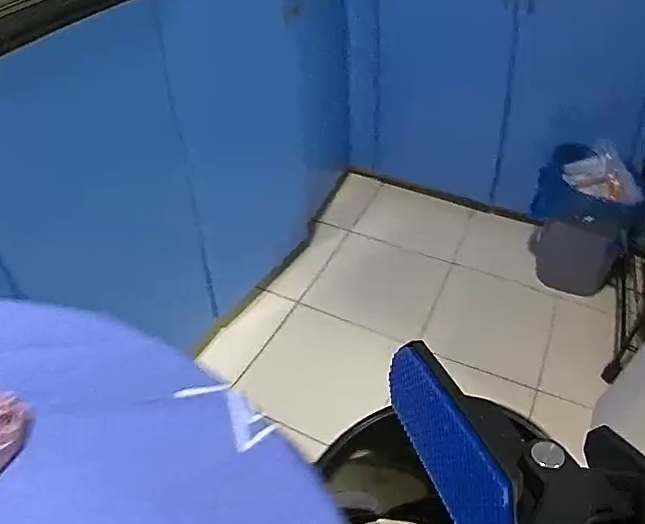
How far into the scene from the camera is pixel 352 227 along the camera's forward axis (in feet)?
4.598

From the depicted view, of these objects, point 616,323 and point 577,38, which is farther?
point 616,323

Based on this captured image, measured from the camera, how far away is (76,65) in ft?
1.748

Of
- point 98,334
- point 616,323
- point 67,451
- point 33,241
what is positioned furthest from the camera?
point 616,323

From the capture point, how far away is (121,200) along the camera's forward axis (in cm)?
68.8

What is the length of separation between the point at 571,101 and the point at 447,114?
351 millimetres

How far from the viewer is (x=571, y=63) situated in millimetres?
1051

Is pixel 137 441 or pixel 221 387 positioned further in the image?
pixel 221 387

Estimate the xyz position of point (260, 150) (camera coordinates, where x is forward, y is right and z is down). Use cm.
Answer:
(100.5, -12.3, -22.7)

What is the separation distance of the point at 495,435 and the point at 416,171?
143.5cm

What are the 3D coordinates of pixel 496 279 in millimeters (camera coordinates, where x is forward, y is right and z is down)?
(1247, 454, 51)

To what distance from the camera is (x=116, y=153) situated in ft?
2.134

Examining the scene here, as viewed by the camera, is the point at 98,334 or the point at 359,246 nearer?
the point at 98,334

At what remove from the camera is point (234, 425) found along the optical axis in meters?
0.290

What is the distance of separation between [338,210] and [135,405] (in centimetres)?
119.7

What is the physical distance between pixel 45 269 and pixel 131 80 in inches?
11.41

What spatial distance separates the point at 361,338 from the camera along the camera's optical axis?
3.641 feet

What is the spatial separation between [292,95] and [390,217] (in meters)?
0.522

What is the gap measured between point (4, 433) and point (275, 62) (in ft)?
2.838

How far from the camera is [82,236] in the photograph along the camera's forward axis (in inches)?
25.08

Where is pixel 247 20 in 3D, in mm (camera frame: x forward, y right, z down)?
(820, -118, -431)

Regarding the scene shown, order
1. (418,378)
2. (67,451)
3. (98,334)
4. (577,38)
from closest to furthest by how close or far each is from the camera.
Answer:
(418,378) < (67,451) < (98,334) < (577,38)

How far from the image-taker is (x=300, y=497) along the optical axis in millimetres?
257
